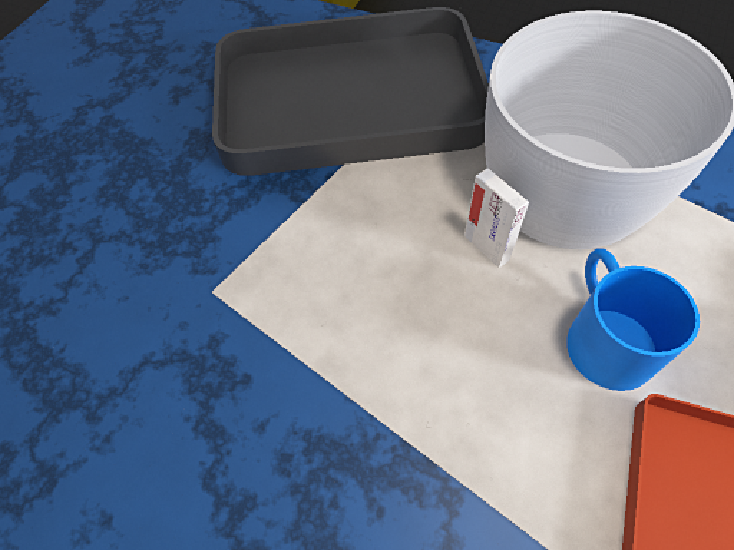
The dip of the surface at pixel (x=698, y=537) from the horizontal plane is 0 deg.
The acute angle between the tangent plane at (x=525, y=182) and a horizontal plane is 85 deg.
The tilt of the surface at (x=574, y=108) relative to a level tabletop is 76 deg.
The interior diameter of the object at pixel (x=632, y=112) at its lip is 19.5 centimetres.
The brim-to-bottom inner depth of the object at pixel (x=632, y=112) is 13.6 centimetres.
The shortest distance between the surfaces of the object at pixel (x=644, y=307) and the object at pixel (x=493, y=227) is 6.4 centimetres.
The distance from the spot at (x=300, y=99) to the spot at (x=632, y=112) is 37.9 centimetres.
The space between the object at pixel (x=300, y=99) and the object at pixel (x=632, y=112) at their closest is 1.5 centimetres.
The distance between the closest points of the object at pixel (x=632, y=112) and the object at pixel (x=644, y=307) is 2.1 centimetres.
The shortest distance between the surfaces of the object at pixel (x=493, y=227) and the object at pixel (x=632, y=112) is 1.5 centimetres.
